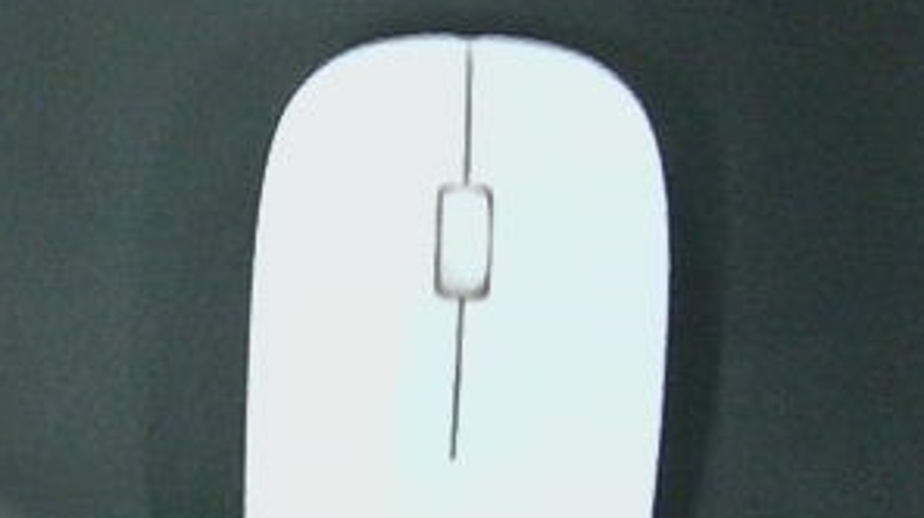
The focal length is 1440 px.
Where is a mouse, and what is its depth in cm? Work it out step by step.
Pixel: (457, 344)
Opposite edges: (249, 394), (660, 410)
Apparent span = √((660 - 249)² + (410 - 394)²) = 411 px
True span ≈ 5.8 cm
Depth = focal length × true span / apparent span = 1440 × 5.8 / 411 = 20.3 cm
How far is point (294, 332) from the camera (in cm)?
20.0
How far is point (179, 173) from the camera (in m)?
0.217
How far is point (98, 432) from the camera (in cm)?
22.8
